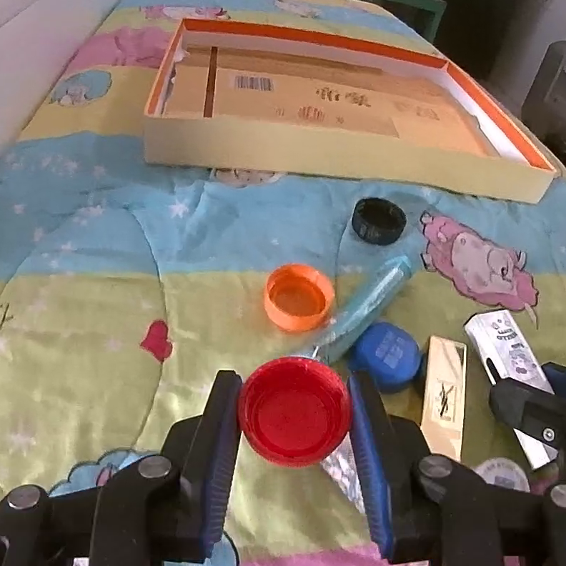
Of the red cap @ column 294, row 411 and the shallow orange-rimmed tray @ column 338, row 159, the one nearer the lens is the red cap.
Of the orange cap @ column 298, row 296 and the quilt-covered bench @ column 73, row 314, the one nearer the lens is the quilt-covered bench.
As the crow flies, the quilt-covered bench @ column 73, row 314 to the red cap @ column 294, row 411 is 11.3 cm.
